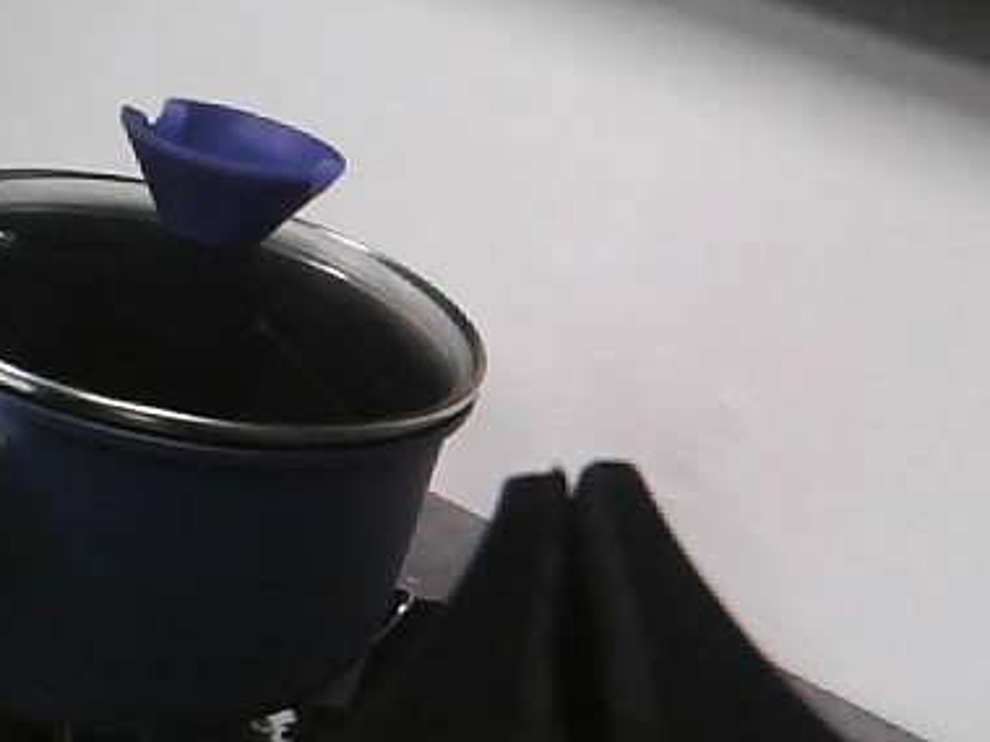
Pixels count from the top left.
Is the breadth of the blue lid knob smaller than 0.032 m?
No.
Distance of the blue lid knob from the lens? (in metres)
0.339 m.
